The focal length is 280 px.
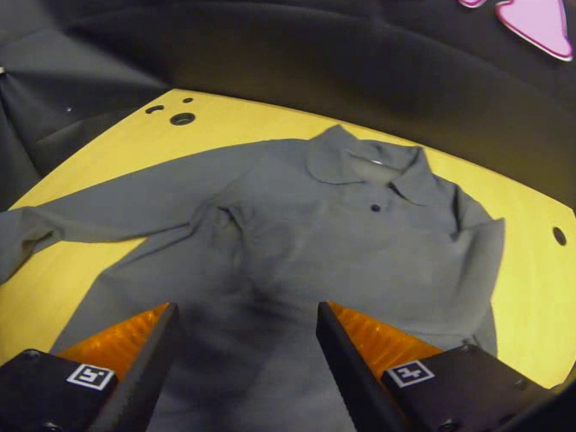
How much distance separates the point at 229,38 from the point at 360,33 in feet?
0.781

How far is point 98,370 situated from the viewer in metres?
0.062

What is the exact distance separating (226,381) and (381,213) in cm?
29.9

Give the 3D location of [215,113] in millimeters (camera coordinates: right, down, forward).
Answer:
(-151, -248, 533)

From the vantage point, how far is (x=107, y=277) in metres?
0.253

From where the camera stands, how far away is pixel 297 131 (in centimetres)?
50.1

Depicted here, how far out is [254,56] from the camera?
0.424 metres

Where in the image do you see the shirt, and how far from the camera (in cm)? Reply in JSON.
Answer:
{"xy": [343, 237], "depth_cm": 33.4}

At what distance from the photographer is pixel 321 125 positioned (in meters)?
0.523

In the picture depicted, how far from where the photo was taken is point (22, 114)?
1.439 feet

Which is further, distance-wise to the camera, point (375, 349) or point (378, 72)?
point (378, 72)

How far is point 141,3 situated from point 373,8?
425mm

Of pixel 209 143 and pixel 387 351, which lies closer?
pixel 387 351

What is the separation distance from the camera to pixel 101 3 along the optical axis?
11.72 inches

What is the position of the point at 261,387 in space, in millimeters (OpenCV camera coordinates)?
(-15, 176, 202)

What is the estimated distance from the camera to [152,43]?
427 millimetres

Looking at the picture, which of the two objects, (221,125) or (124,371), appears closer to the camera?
(124,371)

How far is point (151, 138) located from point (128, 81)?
0.279 m
